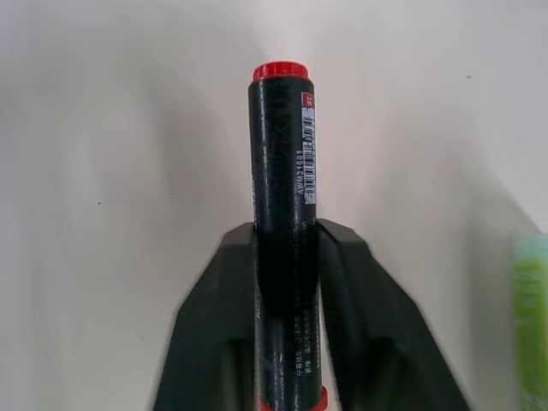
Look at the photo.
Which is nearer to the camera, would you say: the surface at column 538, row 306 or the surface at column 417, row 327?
The surface at column 417, row 327
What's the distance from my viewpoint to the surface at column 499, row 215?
0.135 metres
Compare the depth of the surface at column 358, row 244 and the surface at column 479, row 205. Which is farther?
The surface at column 479, row 205
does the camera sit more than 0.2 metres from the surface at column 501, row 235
No
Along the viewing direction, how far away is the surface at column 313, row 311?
0.092 metres
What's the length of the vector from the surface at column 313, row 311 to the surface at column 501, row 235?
0.093 metres
